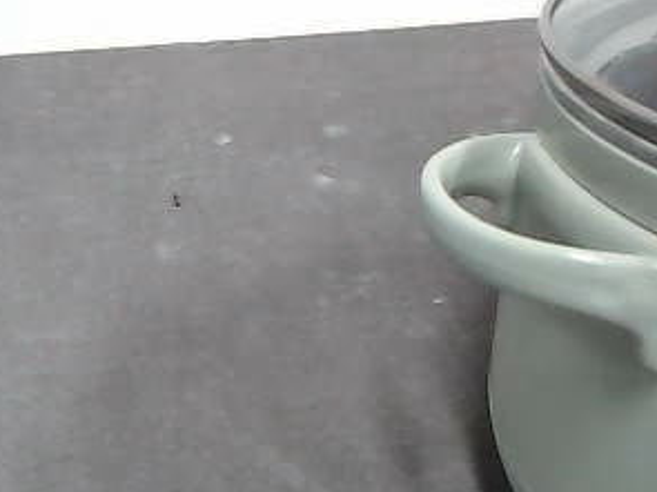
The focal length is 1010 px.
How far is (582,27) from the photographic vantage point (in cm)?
28.3

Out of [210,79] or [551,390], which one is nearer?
[551,390]

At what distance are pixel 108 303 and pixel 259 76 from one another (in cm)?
28.7

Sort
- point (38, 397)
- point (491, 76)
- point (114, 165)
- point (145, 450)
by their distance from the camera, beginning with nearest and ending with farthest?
point (145, 450), point (38, 397), point (114, 165), point (491, 76)

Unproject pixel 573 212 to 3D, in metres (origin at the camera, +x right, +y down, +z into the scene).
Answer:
(0.053, -0.007, 0.223)

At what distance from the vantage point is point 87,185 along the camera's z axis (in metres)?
0.531

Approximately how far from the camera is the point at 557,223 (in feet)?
0.749

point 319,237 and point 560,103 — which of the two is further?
point 319,237

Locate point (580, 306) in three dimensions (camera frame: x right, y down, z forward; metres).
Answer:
(0.049, 0.012, 0.198)

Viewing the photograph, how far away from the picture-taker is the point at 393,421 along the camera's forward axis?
0.347 m

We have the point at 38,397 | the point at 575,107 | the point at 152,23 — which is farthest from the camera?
the point at 152,23

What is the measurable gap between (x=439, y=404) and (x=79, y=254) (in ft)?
0.638

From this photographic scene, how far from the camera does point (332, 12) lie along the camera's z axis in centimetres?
76.8

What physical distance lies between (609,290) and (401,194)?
315mm

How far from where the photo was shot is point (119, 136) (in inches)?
23.25

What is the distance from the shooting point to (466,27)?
747 mm

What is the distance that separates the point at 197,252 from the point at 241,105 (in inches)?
7.42

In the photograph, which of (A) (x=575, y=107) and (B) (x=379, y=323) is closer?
(A) (x=575, y=107)

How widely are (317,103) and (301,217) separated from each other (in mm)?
154

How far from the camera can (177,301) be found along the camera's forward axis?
0.423 meters

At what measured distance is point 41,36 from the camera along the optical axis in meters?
0.743

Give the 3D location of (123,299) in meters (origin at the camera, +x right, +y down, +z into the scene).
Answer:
(-0.087, 0.023, 0.426)

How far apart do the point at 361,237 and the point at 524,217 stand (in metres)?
0.224
